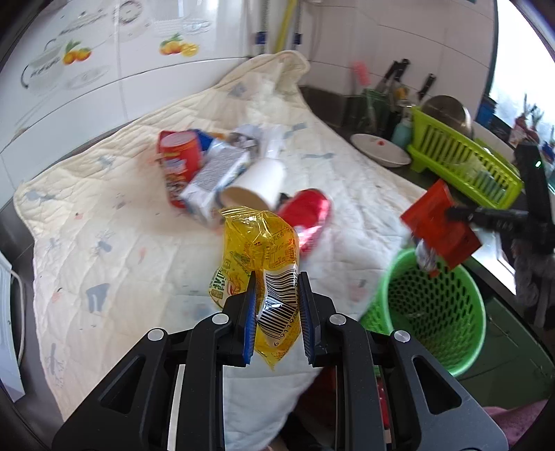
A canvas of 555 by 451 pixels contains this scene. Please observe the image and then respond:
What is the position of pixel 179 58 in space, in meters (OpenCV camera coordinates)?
(-0.230, -0.382, 0.341)

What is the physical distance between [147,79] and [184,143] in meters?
0.268

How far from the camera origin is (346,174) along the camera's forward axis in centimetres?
44.1

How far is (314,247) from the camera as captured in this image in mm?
295

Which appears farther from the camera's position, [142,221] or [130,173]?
[130,173]

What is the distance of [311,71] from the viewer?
0.656 metres

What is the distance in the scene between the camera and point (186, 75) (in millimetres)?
384

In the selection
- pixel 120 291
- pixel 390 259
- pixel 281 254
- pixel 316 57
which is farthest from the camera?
pixel 316 57

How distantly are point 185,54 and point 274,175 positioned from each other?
392mm

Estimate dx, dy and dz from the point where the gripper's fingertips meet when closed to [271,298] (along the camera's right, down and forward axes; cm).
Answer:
(-0.4, 0.5, -2.0)

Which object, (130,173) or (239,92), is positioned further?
(239,92)

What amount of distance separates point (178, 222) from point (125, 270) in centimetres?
11.2

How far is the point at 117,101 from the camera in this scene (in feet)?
0.977

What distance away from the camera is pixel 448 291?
1.167 feet

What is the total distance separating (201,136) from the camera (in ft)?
1.066

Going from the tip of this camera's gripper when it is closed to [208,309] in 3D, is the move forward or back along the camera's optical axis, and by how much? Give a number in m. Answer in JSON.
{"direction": "forward", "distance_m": 0.088}

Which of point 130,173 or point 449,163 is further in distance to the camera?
point 449,163

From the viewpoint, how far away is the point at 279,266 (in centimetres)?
12.2

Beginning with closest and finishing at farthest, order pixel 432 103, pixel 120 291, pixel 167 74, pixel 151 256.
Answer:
pixel 120 291 → pixel 151 256 → pixel 167 74 → pixel 432 103

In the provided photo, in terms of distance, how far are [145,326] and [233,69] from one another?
605 mm

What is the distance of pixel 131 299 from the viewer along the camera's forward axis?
0.683ft

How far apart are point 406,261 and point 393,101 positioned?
0.612m

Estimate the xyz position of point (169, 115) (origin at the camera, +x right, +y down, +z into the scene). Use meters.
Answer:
(-0.247, -0.244, 0.389)

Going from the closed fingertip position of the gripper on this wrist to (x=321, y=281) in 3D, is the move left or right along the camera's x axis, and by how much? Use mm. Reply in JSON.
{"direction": "right", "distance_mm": 52}

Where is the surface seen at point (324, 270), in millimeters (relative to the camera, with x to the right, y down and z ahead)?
(58, 60, 270)

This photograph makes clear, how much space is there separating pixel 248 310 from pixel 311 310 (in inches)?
1.00

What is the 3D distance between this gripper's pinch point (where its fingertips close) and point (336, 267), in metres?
0.164
